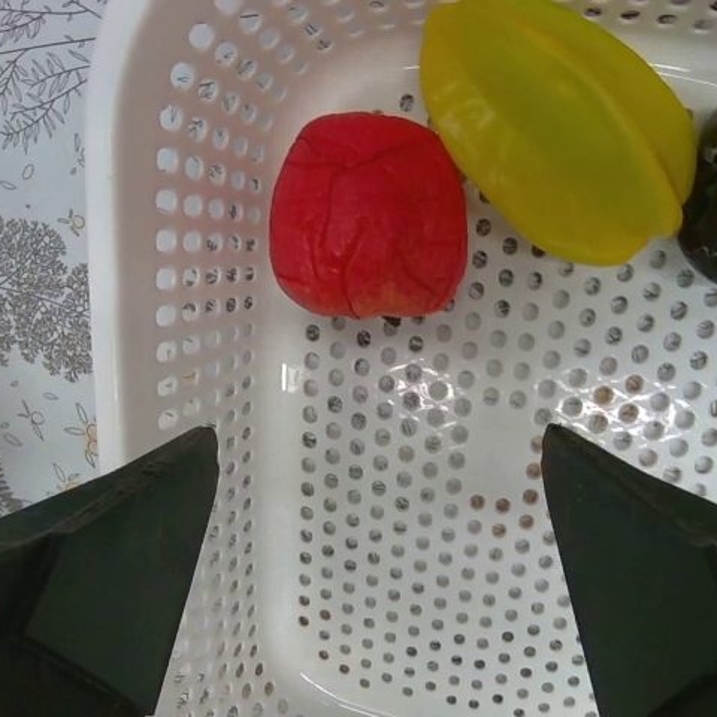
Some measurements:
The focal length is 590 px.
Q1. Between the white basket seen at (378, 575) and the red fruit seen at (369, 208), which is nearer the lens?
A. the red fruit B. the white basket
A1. A

